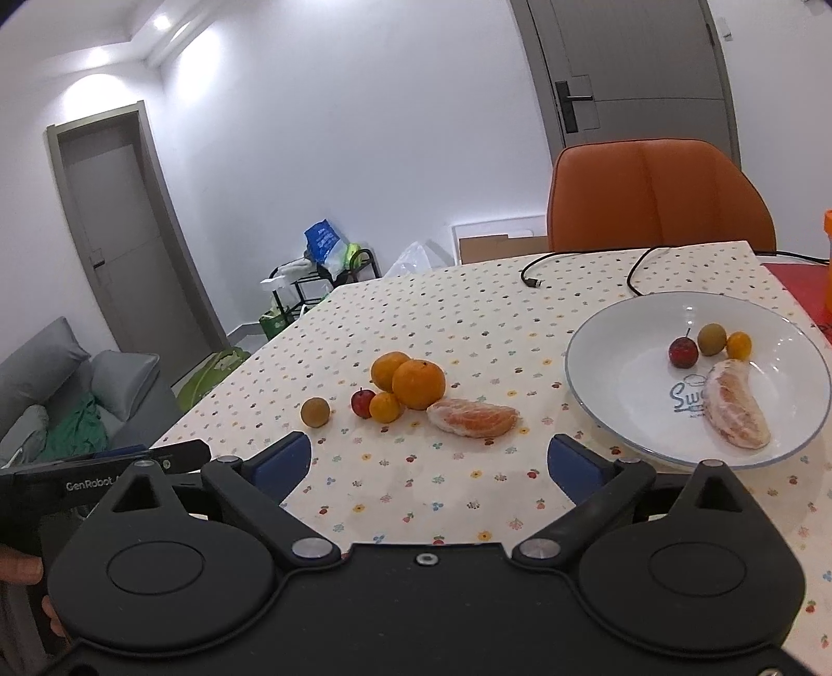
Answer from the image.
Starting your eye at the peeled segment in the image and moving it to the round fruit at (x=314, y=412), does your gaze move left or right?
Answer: Left
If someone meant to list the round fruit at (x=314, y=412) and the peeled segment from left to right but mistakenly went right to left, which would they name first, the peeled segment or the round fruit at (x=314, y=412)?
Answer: The peeled segment
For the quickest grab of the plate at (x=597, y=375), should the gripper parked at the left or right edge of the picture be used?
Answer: Right
